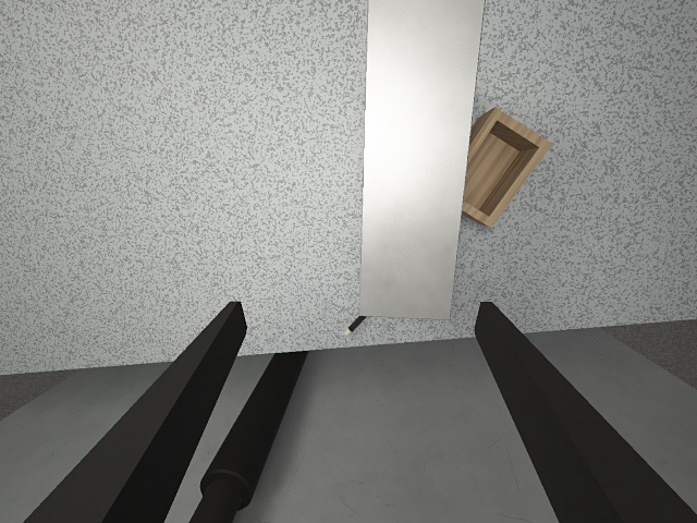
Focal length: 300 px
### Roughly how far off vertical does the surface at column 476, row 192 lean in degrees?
90°

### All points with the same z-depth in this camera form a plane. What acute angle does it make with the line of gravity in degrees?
75°

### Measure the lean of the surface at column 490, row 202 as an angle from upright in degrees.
2°

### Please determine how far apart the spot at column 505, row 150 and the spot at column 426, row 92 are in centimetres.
20.0 cm

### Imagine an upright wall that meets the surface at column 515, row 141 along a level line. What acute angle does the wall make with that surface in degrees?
1°

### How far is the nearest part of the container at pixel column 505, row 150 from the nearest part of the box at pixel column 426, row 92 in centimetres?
0.6 cm

